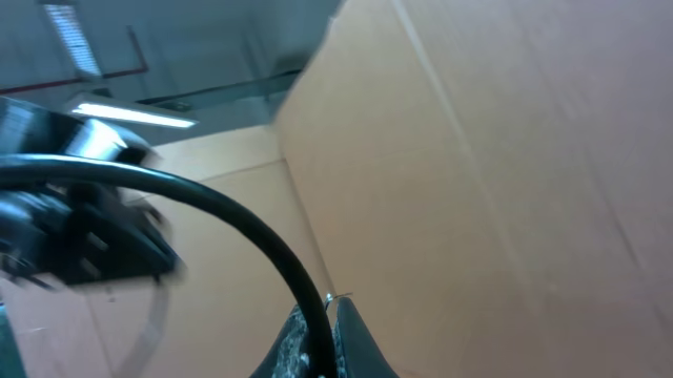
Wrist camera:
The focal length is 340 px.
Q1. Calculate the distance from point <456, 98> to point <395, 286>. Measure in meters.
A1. The estimated distance from point <395, 286> to point <456, 98> is 0.424 meters.

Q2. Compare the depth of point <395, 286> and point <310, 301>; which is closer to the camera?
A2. When point <395, 286> and point <310, 301> are compared by distance to the camera, the closer is point <310, 301>.

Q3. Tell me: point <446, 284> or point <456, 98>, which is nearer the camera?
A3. Between point <446, 284> and point <456, 98>, the one that comes first in depth is point <456, 98>.

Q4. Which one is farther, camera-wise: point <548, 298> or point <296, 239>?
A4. Comparing point <548, 298> with point <296, 239>, the object at greater depth is point <296, 239>.

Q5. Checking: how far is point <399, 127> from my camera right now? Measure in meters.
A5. The camera depth at point <399, 127> is 0.572 meters.

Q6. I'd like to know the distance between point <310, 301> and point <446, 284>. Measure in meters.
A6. As the crow flies, point <310, 301> to point <446, 284> is 0.563 meters.

